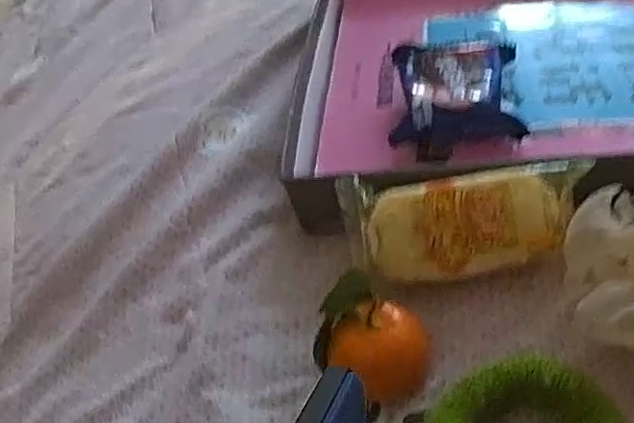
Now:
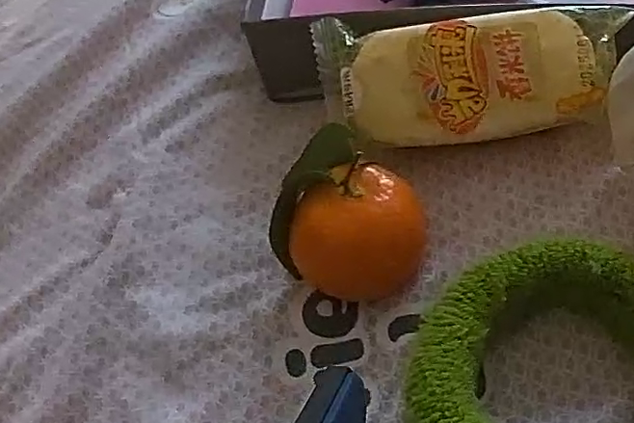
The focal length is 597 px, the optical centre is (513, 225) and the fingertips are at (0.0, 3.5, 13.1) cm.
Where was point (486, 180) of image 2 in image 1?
[475, 306]
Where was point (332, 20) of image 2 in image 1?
[352, 179]
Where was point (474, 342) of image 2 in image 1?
out of view
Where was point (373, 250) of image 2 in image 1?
[389, 364]
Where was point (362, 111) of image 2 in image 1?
[378, 255]
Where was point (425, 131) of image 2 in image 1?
[427, 270]
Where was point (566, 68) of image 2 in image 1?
[534, 218]
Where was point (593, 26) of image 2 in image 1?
[555, 182]
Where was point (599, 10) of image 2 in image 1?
[562, 166]
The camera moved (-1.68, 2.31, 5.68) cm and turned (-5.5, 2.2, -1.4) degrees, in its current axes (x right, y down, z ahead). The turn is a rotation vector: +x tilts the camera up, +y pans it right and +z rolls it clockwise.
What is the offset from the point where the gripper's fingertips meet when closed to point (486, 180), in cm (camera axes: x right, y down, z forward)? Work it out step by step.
Match in image 1: (475, 306)
Lens distortion: small
Corrected for the turn = (475, 306) rotated by (5.5, -2.2, 1.4) degrees = (451, 247)
Disparity in y = 247 - 180 = 67 px
Pixels from centre = 247 - 225 = 22 px
Depth = (focal length × move down - pixels from centre × move ahead) / disparity = (597 × 2.31 - 22 × 5.68) / 67 = (1379.07 - 124.96) / 67 = 1254.11 / 67 = 18.7 cm
Right of the camera = (x - centre x) × depth / focal length = (486 - 513) × 18.7 / 597 = -0.8 cm
Down from the camera = (y - centre y) × depth / focal length = (180 - 225) × 18.7 / 597 = -1.4 cm
From the fingertips = (right, down, depth) - fingertips = (-0.8, -1.4, 18.7) - (0.0, 3.5, 13.1) = (-0.8, -4.9, 5.6) cm
Between the fingers? no
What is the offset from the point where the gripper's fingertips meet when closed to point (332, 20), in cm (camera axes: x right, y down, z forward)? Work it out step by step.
Match in image 1: (352, 179)
Lens distortion: too large to triangulate
Depth by eye ≈ 18.2 cm
Right of the camera ≈ -5.9 cm
Down from the camera ≈ -6.7 cm
From the fingertips = (right, down, depth) - fingertips = (-5.9, -6.7, 18.2) - (0.0, 3.5, 13.1) = (-5.9, -10.2, 5.1) cm
Between the fingers? no
